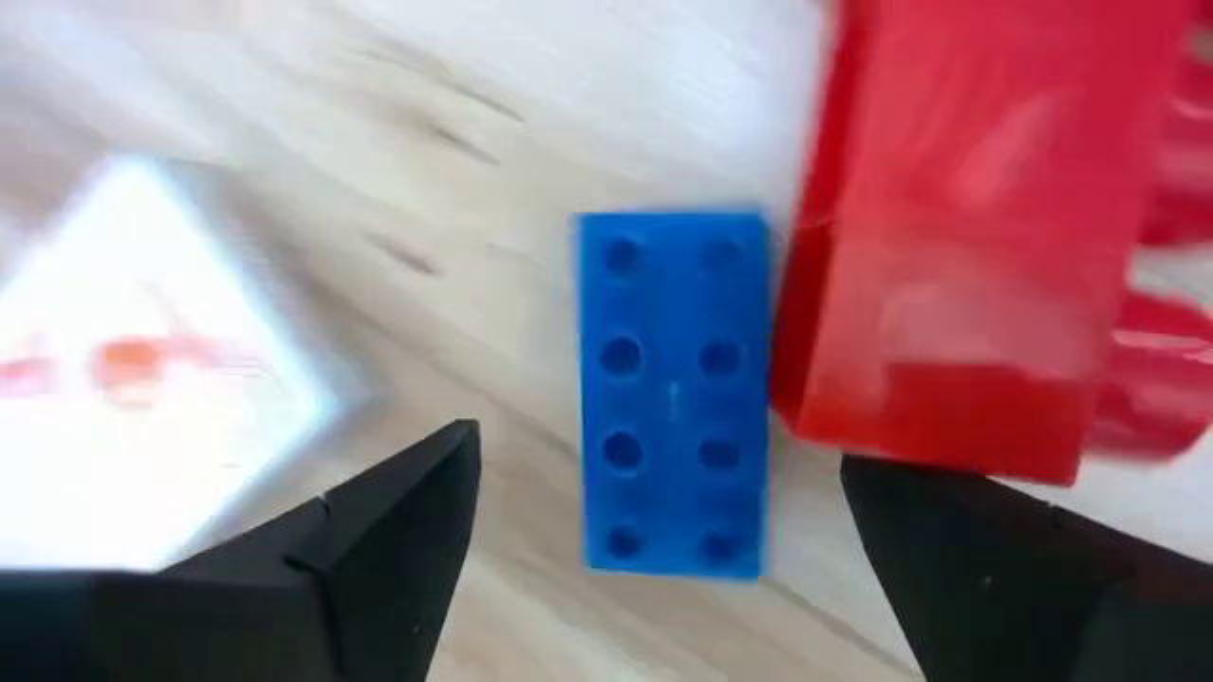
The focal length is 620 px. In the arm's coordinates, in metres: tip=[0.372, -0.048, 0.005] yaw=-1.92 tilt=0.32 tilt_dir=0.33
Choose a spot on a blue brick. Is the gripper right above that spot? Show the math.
Blue brick: at (675, 387)
Going straight down, the gripper lands at: (665, 448)
Gap right in the picture ≈ 0.002 m
Gap up in the picture ≈ 0.012 m
Picture right, in the arm's axes = (cos(yaw), sin(yaw)) = (cos(-1.92), sin(-1.92)) = (-0.342, -0.940)
Picture up, in the arm's axes = (-sin(yaw), cos(yaw)) = (0.940, -0.342)
Move = gap right × picture right + gap up × picture up = 0.002 × (-0.342, -0.940) + 0.012 × (0.940, -0.342) = (0.011, -0.006) m
Target = tip + move = (0.372, -0.048) + (0.011, -0.006) = (0.383, -0.054) m
Length of the move = √(0.011² + (-0.006)²) = 0.013 m
Lined up (within 0.02 m)? 0.013 < 0.02, so yes
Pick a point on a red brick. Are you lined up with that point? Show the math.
Red brick: at (986, 247)
Going straight down, the gripper lands at: (665, 448)
Gap right in the picture ≈ 0.042 m
Gap up in the picture ≈ 0.034 m
Picture right, in the arm's axes = (cos(yaw), sin(yaw)) = (cos(-1.92), sin(-1.92)) = (-0.342, -0.940)
Picture up, in the arm's axes = (-sin(yaw), cos(yaw)) = (0.940, -0.342)
Move = gap right × picture right + gap up × picture up = 0.042 × (-0.342, -0.940) + 0.034 × (0.940, -0.342) = (0.018, -0.051) m
Target = tip + move = (0.372, -0.048) + (0.018, -0.051) = (0.390, -0.099) m
Length of the move = √(0.018² + (-0.051)²) = 0.054 m
Lined up (within 0.02 m)? 0.054 ≥ 0.02, so no
